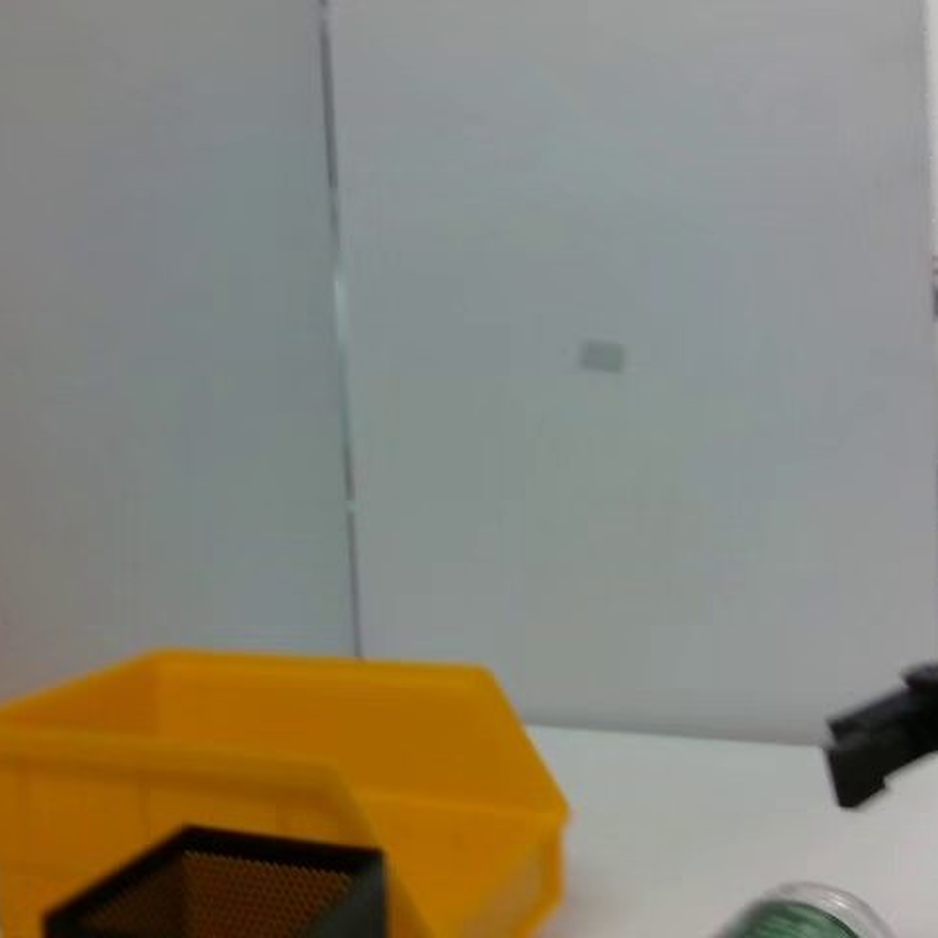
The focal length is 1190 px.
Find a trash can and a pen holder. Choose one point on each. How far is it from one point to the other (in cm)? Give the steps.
Trash can: pixel (282, 784), depth ≈ 41.7 cm
Pen holder: pixel (223, 890), depth ≈ 37.4 cm
Offset in the image plane ≈ 2.7 cm
Depth offset = 41.7 - 37.4 = 4.3 cm
Straight-line distance = √(offset in the image plane² + depth offset²) = √(2.7² + 4.3²) = 5.1 cm
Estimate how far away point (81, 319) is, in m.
0.664
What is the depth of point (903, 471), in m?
0.758
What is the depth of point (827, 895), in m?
0.426
